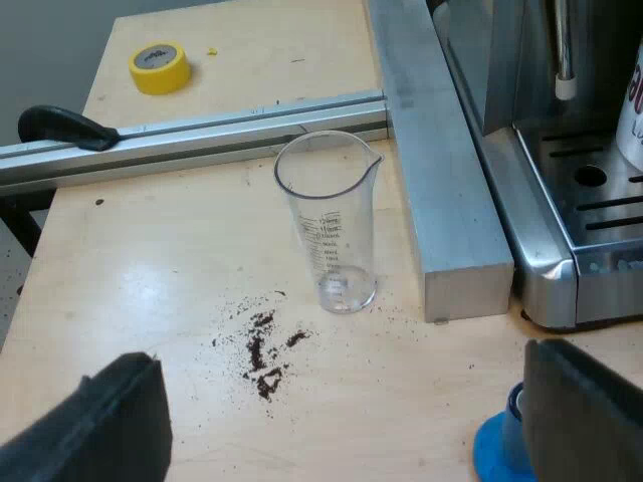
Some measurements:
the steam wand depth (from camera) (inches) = 14.4
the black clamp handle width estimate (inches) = 1.0
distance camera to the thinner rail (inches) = 19.8
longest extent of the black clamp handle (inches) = 3.4
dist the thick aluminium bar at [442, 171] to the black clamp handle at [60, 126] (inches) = 12.4
